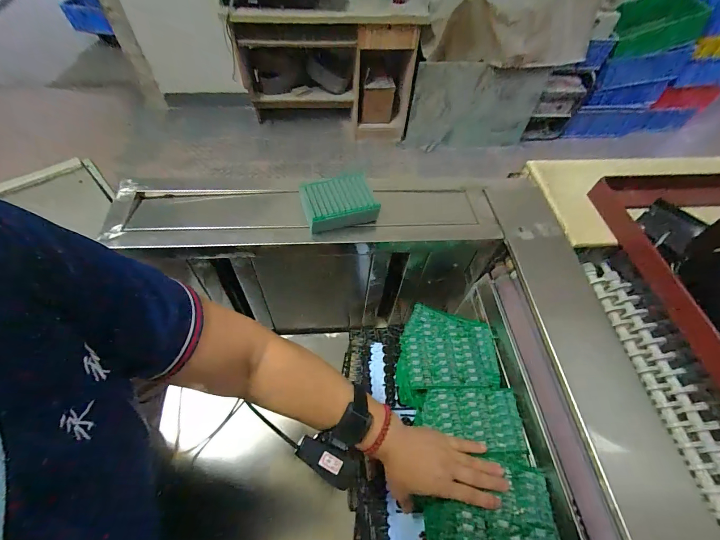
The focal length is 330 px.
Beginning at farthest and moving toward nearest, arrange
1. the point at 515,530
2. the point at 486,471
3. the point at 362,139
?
the point at 362,139, the point at 486,471, the point at 515,530

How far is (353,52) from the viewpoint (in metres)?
2.043

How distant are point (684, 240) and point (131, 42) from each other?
9.380 ft

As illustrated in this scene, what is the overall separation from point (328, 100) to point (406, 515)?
7.995 feet

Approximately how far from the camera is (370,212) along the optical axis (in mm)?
517

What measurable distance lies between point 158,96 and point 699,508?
3046 millimetres

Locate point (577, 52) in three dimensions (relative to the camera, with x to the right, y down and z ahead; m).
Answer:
(1.410, -1.410, 2.163)

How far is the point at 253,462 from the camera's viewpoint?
857 mm

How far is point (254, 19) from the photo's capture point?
1.655m

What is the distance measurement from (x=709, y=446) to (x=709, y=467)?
0.093 ft

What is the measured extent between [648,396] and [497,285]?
0.248 meters

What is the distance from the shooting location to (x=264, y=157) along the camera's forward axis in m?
2.316

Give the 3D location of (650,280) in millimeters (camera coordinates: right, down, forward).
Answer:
(471, 18, 541)

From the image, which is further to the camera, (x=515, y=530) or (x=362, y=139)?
(x=362, y=139)

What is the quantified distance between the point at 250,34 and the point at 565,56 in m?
1.947

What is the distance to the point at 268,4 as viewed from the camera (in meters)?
1.662

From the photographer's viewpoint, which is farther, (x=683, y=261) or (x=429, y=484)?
(x=683, y=261)

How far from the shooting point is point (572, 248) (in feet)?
1.780

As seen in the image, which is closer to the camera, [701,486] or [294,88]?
[701,486]

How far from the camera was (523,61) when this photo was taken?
206.6cm

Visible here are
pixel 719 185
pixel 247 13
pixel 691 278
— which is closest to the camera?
pixel 691 278

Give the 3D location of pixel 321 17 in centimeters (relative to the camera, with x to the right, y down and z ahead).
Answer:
(-20.9, -138.3, 182.4)

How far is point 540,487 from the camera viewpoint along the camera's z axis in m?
0.447
